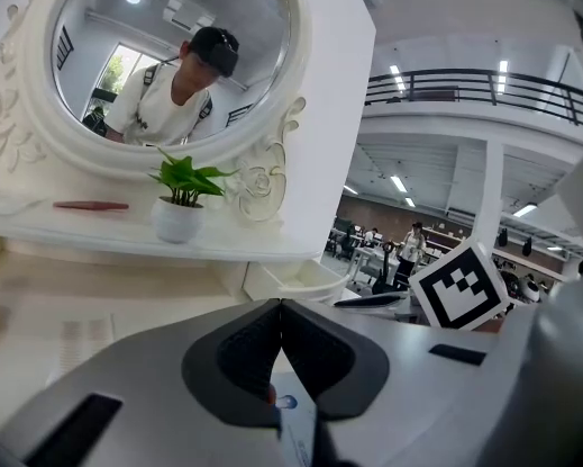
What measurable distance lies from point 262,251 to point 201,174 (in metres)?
0.14

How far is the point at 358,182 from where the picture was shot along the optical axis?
4.62 m

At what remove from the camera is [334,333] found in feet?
0.23

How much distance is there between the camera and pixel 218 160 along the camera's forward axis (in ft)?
0.84

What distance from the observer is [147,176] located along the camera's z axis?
0.615 ft

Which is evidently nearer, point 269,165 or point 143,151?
point 143,151

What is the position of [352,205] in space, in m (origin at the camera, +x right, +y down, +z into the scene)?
(2.025, -0.910, 5.419)

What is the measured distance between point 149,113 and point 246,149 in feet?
0.58

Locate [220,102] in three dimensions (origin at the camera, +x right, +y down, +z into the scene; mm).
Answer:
(-127, -233, 237)

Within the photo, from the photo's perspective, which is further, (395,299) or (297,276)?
(297,276)

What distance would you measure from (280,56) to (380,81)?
3.57 meters

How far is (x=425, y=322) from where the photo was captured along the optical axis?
0.12 metres

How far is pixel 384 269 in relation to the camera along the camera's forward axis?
2577 millimetres

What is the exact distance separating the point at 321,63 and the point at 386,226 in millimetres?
5485

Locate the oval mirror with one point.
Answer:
(169, 45)

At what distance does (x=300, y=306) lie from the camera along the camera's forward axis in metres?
0.10

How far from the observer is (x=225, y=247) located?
0.21m

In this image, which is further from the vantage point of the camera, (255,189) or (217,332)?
(255,189)
